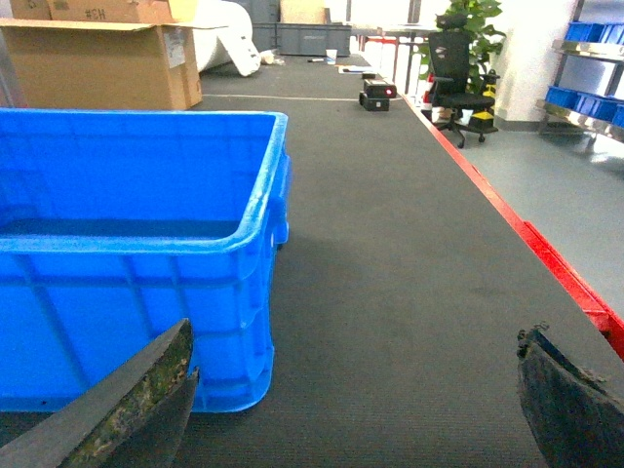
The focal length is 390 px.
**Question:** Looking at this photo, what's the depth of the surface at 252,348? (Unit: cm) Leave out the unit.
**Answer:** 29.6

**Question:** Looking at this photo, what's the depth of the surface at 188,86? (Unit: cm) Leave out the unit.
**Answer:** 125.4

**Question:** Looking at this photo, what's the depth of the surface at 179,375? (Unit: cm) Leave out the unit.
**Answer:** 8.4

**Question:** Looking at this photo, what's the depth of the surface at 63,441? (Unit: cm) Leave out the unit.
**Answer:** 6.4

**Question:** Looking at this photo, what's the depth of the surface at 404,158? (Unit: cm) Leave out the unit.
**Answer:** 89.4

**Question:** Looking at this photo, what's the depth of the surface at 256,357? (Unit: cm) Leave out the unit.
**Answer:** 30.7

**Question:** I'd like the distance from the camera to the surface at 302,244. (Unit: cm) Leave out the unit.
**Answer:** 54.3

